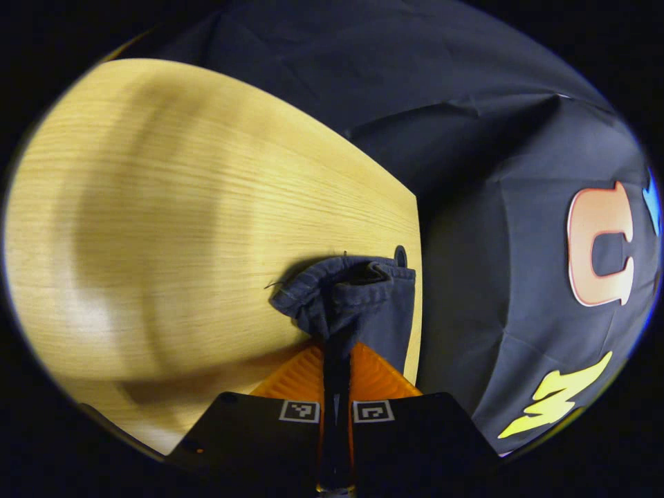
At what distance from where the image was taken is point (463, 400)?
33.3cm

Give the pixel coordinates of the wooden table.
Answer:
(176,207)

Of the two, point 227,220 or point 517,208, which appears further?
point 517,208

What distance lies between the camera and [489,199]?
1.184 feet

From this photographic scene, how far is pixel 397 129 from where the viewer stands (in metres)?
0.464

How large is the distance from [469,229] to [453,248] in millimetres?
58

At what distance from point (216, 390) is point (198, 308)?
2.31 inches

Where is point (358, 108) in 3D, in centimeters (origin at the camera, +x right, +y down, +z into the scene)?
(5.9, -38.1, 42.4)

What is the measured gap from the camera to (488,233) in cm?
36.2

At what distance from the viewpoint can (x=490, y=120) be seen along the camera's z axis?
31.2 cm

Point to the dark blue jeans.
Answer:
[349, 294]

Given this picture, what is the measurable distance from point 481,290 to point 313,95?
0.621 meters

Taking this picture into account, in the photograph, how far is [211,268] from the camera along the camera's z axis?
104mm

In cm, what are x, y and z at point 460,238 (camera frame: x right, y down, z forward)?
(26.6, -2.6, 40.5)

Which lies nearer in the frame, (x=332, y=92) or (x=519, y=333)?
(x=519, y=333)

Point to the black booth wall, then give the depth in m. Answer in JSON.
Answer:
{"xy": [508, 207], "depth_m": 0.334}

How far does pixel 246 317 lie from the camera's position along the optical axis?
118 mm

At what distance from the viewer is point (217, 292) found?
0.346 feet

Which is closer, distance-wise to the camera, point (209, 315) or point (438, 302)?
point (209, 315)

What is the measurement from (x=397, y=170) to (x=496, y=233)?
29.3 centimetres
